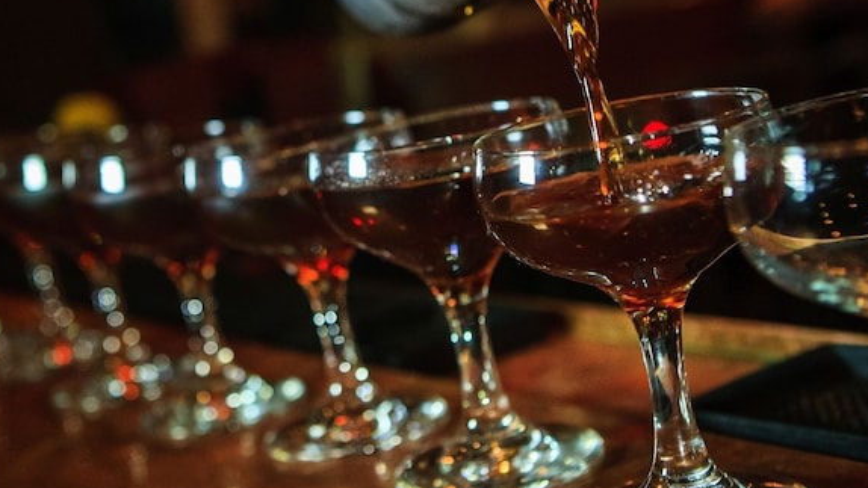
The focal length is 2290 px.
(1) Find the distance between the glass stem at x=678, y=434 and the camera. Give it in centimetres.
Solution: 68.8 cm.
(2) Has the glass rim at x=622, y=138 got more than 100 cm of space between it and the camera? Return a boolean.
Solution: False
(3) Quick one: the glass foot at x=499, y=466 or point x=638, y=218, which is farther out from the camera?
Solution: The glass foot at x=499, y=466.
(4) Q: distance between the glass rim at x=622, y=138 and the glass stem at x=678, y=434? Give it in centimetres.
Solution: 9.4 cm.
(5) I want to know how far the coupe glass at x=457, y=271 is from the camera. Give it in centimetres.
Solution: 76.9 cm.
